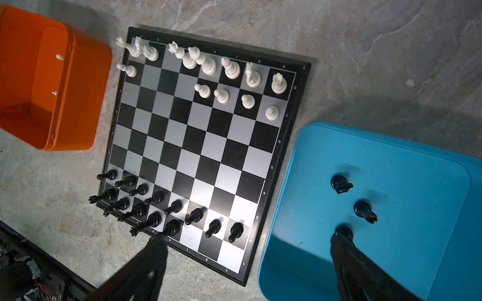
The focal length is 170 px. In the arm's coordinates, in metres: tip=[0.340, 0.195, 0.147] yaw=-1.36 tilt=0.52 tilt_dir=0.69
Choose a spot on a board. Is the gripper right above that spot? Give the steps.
Board: at (198, 145)
Where the gripper would land: (271, 189)
Offset right in the image ≈ -0.101 m
Offset up in the image ≈ 0.052 m
Image right, in the arm's axes = (cos(yaw), sin(yaw)) = (cos(-1.36), sin(-1.36)) = (0.209, -0.978)
Image up, in the arm's axes = (-sin(yaw), cos(yaw)) = (0.978, 0.209)
Move = offset right · image right + offset up · image up = -0.101 · (0.209, -0.978) + 0.052 · (0.978, 0.209) = (0.030, 0.110) m
New position = tip + move = (0.340, 0.195) + (0.030, 0.110) = (0.370, 0.305) m
Distance to move = √(0.030² + 0.110²) = 0.114 m
Lined up (within 0.02 m)? 0.114 ≥ 0.02, so no
